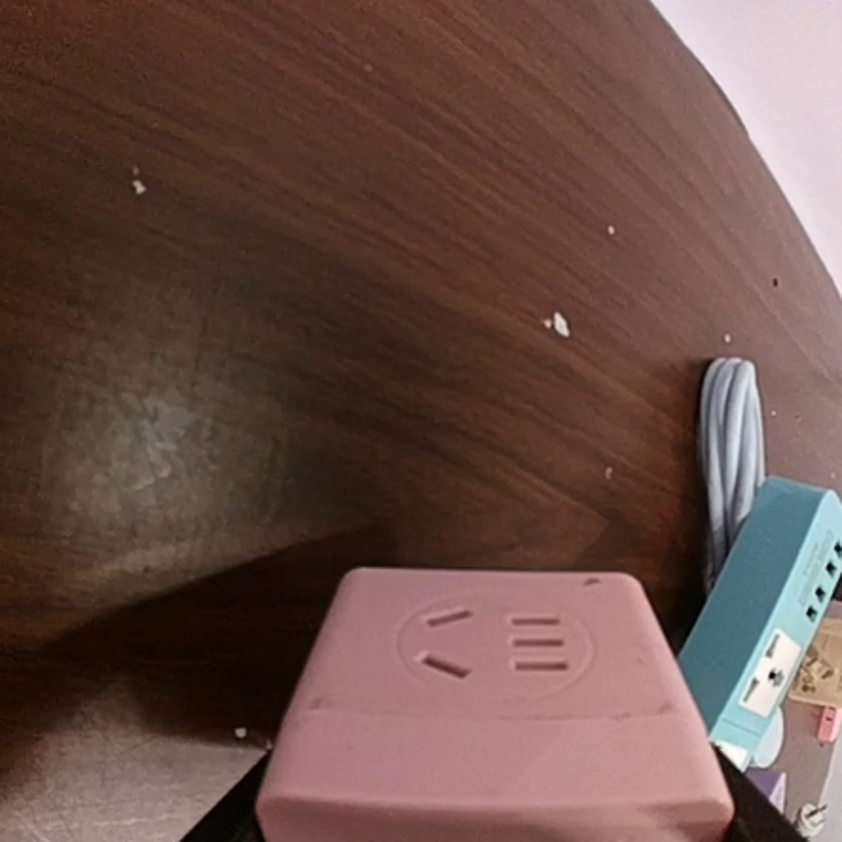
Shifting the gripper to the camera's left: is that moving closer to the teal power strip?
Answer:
no
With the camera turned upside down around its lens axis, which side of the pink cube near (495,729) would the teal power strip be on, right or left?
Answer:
left
